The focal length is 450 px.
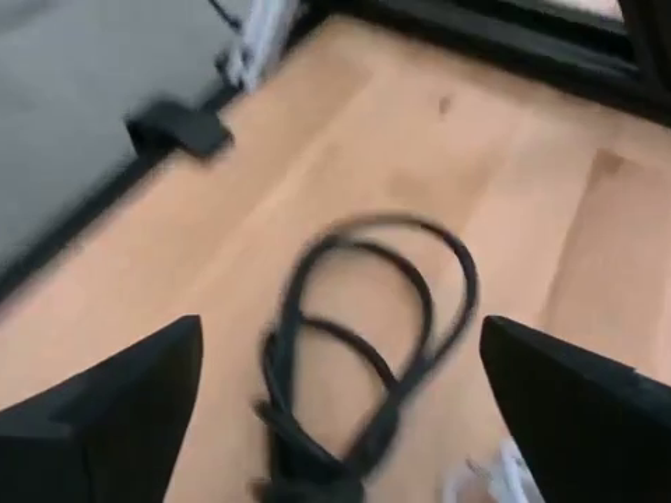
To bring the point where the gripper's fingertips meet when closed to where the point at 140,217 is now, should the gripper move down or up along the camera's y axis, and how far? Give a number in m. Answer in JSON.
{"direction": "up", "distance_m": 0.036}

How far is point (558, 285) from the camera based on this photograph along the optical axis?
0.22 meters

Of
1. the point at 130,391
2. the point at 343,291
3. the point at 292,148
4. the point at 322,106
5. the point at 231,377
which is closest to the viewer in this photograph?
the point at 130,391

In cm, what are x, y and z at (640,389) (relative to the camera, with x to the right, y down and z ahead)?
(4.7, 2.1, 7.3)

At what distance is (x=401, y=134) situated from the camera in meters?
0.27

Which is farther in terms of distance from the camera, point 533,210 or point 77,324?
point 533,210

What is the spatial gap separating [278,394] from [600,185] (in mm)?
212

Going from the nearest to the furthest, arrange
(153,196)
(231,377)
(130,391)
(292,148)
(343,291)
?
(130,391), (231,377), (343,291), (153,196), (292,148)

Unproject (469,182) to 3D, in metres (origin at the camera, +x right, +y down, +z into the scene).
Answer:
(0.072, -0.038, 0.253)

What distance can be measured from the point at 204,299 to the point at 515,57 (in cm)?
26.3

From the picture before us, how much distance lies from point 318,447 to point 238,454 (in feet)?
0.11

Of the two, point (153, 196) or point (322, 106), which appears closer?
point (153, 196)

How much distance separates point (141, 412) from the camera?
72 mm

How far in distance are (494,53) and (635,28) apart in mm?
80

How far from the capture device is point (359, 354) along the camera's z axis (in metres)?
0.19

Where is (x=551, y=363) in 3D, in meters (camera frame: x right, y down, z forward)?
(0.039, 0.021, 0.085)

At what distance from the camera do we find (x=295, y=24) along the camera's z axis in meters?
0.32

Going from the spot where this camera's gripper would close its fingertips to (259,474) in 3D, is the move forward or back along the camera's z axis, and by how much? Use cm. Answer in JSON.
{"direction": "forward", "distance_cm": 4.8}

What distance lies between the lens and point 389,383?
0.18 m

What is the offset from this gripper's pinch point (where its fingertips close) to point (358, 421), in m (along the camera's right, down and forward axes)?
(0.005, 0.045, 0.062)

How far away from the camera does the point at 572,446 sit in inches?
3.15

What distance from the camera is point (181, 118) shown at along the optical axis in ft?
0.84

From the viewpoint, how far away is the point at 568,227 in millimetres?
239

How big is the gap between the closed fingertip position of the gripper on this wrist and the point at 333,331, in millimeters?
82

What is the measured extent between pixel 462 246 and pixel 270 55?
0.593ft

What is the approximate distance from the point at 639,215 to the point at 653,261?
3.0cm

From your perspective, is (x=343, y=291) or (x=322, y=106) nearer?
(x=343, y=291)
